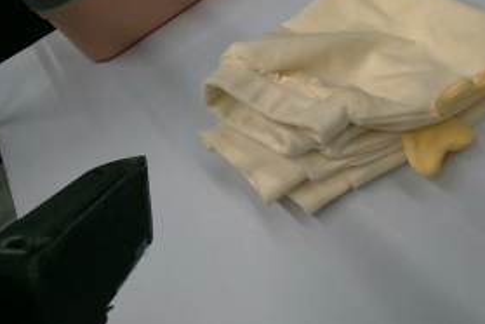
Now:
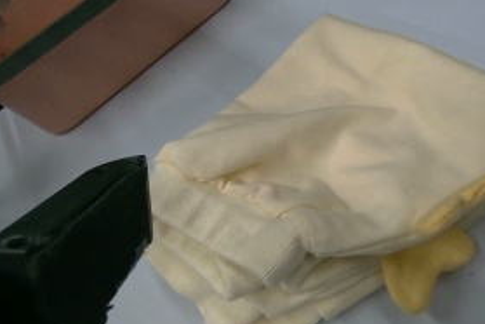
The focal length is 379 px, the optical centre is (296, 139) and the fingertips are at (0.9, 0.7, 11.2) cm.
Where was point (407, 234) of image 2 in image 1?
[427, 112]
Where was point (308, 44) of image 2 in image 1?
out of view
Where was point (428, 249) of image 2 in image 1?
[439, 133]
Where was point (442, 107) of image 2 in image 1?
[454, 34]
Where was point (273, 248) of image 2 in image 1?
[326, 112]
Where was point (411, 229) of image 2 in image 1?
[430, 108]
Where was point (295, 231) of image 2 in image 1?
[343, 102]
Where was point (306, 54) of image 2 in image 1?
out of view
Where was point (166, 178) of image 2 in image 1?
[233, 67]
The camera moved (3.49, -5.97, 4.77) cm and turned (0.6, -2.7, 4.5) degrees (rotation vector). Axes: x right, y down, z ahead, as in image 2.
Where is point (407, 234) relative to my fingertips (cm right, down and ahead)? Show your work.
In image 1: (427, 112)
Lens distortion: small
Without the rotation = (427, 112) rotated by (-0.6, 2.7, -4.5) degrees = (445, 104)
Parallax in y = 104 - 234 = -130 px
Pixels from centre = 104 - 139 = -35 px
Depth = (focal length * move down - pixels from centre * move ahead) / parallax = (379 * (-5.97) - (-35) * 4.77) / (-130) = (-2262.63 - (-166.95)) / (-130) = -2095.68 / (-130) = 16.1 cm
Right of the camera = (x - centre x) * depth / focal length = (407 - 296) * 16.1 / 379 = 4.7 cm
Down from the camera = (y - centre y) * depth / focal length = (234 - 139) * 16.1 / 379 = 4.0 cm
From the fingertips = (right, down, depth) - fingertips = (4.7, 4.0, 16.1) - (0.9, 0.7, 11.2) = (3.8, 3.3, 4.9) cm
Would closing now pinch that exact spot? no
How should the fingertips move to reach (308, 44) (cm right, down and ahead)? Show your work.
In image 1: out of view, so can't triangulate
Estimated depth: about 26.2 cm
Right of the camera = (x - centre x) * depth / focal length = (308 - 296) * 26.2 / 379 = 0.8 cm
Down from the camera = (y - centre y) * depth / focal length = (44 - 139) * 26.2 / 379 = -6.6 cm
From the fingertips = (right, down, depth) - fingertips = (0.8, -6.6, 26.2) - (0.9, 0.7, 11.2) = (-0.1, -7.3, 15.0) cm
Would closing now pinch that exact spot? no
